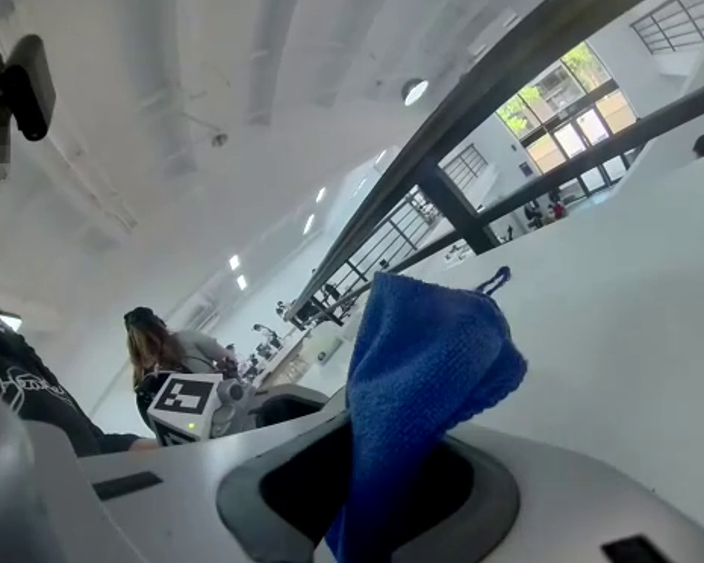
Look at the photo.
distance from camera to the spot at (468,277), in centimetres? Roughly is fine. The spot at (468,277) has a depth from the camera of 36 centimetres.
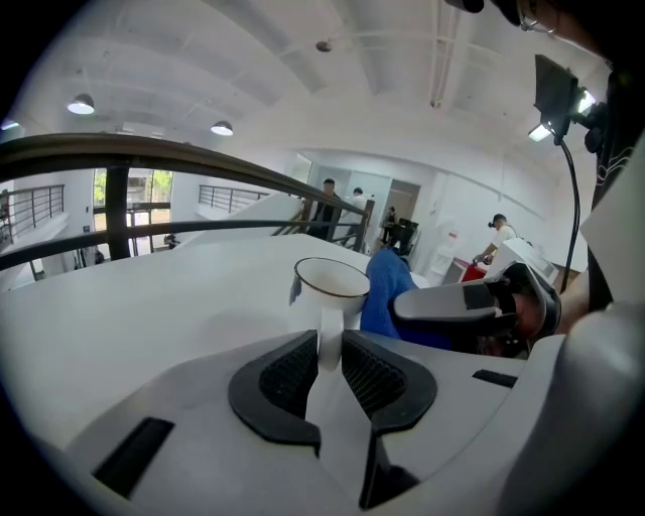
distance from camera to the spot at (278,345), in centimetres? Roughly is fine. The spot at (278,345) has a depth from the camera of 8 centimetres.
